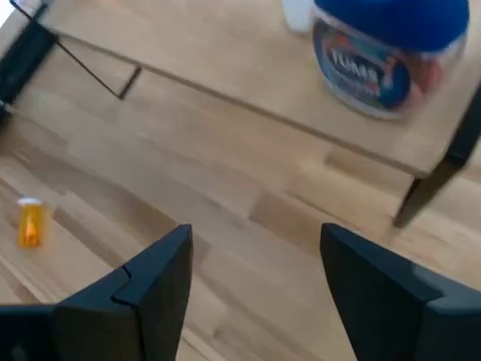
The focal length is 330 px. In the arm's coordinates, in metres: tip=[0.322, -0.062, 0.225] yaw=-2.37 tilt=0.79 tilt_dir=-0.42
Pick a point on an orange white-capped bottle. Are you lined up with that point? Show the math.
Orange white-capped bottle: pixel (29, 231)
Spot straight below the gripper: (325, 280)
Offset right in the image ≈ -0.371 m
Offset up in the image ≈ 0.066 m
Image right, in the arm's axes = (cos(yaw), sin(yaw)) = (cos(-2.37), sin(-2.37)) = (-0.717, -0.697)
Image up, in the arm's axes = (-sin(yaw), cos(yaw)) = (0.697, -0.717)
Move = offset right · image right + offset up · image up = -0.371 · (-0.717, -0.697) + 0.066 · (0.697, -0.717) = (0.312, 0.211) m
Goal = tip + move = (0.322, -0.062) + (0.312, 0.211) = (0.634, 0.149) m
Distance to move = √(0.312² + 0.211²) = 0.377 m
Lined up (within 0.02 m)? 0.377 ≥ 0.02, so no
